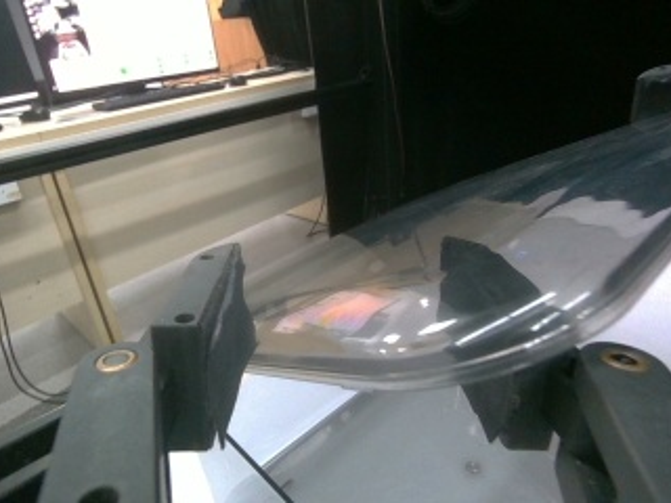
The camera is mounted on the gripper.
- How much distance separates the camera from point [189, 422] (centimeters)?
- 7 centimeters.
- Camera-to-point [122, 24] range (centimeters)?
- 142 centimeters.
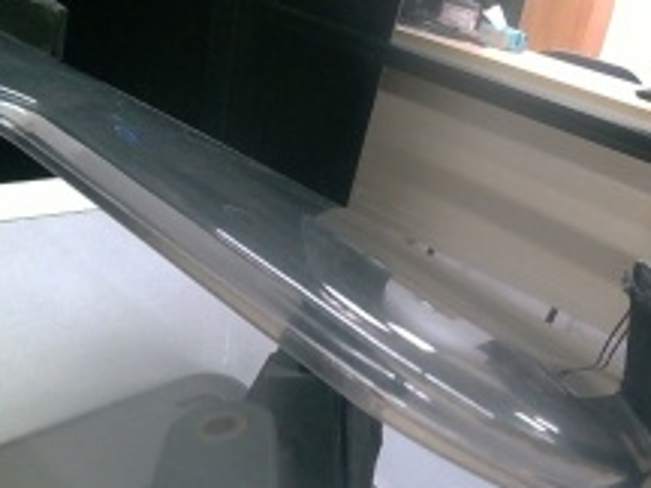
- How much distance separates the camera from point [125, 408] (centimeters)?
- 32 centimeters.
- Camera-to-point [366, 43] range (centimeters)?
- 127 centimeters.
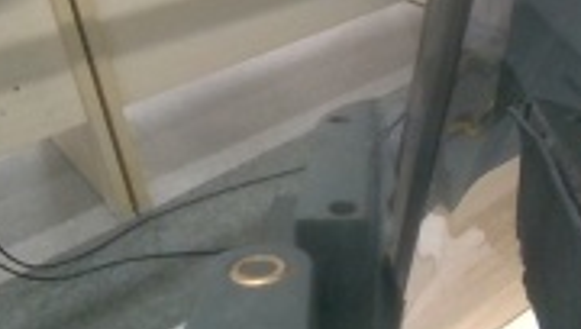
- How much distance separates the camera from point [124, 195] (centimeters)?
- 148 centimeters.
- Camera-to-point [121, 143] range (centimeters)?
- 142 centimeters.
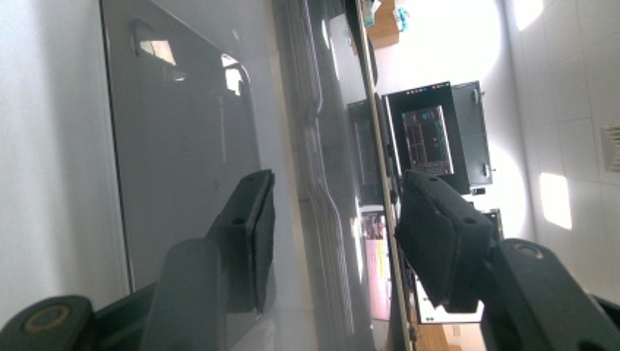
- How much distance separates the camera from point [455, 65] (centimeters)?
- 382 centimeters.
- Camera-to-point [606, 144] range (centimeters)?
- 266 centimeters.
